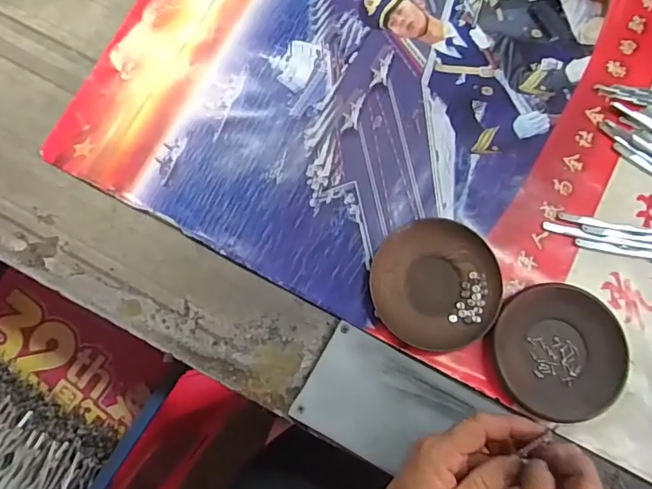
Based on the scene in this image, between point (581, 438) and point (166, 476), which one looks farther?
point (166, 476)

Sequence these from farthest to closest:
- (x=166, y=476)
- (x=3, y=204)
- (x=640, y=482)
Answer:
(x=166, y=476) > (x=3, y=204) > (x=640, y=482)

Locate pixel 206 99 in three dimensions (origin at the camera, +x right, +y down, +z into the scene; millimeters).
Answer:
(-120, -146, 510)

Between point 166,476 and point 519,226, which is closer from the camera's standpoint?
point 519,226

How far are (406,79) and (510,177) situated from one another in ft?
0.468

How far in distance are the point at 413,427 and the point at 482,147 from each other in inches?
10.62

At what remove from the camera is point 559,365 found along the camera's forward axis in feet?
1.481

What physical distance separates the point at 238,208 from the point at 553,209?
0.299 m

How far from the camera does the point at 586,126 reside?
1.680ft

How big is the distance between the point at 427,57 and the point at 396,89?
48mm

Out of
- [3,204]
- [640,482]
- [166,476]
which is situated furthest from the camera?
[166,476]

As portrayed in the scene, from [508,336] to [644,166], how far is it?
216mm

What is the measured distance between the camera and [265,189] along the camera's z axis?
0.493 meters

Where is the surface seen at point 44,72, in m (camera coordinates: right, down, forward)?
(-0.289, -0.176, 0.516)

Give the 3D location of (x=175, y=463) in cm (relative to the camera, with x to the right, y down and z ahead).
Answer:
(-28.4, 41.4, 95.6)

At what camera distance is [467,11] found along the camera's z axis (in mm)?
535

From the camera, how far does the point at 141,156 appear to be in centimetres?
49.8

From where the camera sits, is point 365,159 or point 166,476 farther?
point 166,476

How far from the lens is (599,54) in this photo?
0.524 m

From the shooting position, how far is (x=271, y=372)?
456 millimetres

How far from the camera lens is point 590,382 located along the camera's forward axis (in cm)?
44.6

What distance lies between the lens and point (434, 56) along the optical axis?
0.521 metres

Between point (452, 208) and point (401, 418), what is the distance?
19.7 centimetres
